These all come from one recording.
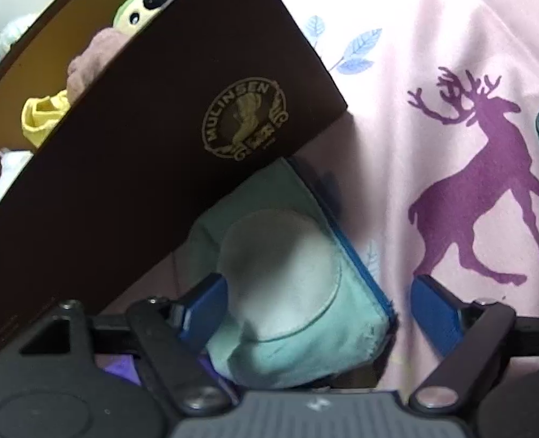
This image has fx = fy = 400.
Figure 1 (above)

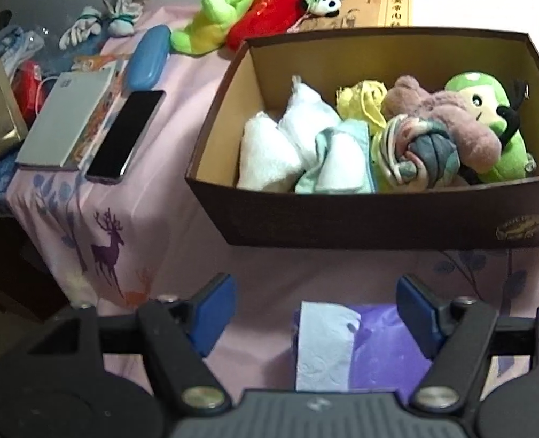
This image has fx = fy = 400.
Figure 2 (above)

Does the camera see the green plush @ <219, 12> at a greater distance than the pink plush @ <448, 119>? yes
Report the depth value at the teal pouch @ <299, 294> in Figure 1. around 6.5 in
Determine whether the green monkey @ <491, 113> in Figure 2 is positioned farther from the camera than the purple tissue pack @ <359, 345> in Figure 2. yes
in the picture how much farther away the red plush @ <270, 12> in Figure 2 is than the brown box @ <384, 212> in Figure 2 around 11.4 in
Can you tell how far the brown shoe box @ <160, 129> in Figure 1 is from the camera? around 6.3 in
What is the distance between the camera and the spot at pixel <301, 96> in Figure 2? around 16.8 in
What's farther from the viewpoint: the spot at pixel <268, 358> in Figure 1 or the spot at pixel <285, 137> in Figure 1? the spot at pixel <285, 137> in Figure 1
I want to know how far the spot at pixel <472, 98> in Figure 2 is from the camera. around 13.4 in
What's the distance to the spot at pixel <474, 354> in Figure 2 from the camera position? around 2.8 in
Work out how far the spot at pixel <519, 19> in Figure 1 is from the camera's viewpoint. around 6.7 in
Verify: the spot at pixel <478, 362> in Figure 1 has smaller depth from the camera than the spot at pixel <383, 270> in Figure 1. yes
